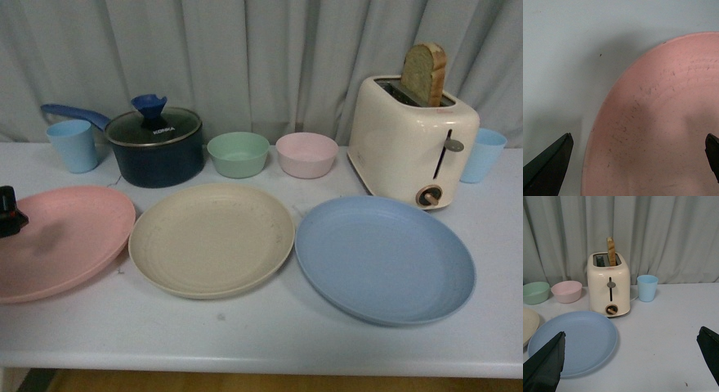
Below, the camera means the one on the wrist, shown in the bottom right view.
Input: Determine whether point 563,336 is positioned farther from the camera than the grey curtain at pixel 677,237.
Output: No
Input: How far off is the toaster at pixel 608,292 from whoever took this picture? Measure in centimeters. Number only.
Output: 47.4
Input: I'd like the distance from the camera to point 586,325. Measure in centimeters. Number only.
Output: 49.7
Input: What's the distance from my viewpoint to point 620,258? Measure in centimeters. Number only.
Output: 56.3
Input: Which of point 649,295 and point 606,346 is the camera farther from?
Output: point 649,295
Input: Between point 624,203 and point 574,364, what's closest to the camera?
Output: point 574,364
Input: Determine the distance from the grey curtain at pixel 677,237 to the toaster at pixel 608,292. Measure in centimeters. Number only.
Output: 35.6
